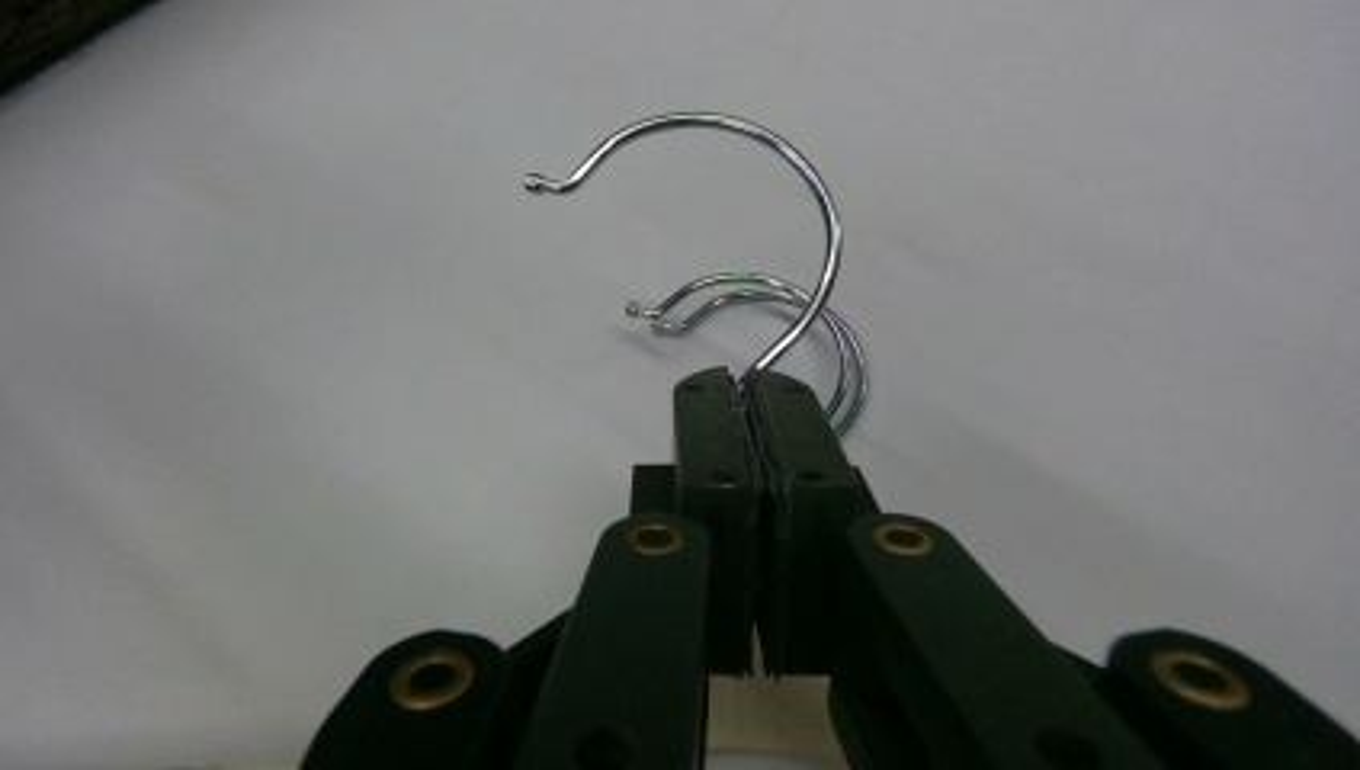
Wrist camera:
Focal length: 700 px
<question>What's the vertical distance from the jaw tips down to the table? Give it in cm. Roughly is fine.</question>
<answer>I'd estimate 4 cm.</answer>
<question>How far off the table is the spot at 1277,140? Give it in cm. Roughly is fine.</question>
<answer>It's 0 cm up.</answer>
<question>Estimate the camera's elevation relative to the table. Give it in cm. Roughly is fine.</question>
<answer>It's 15 cm up.</answer>
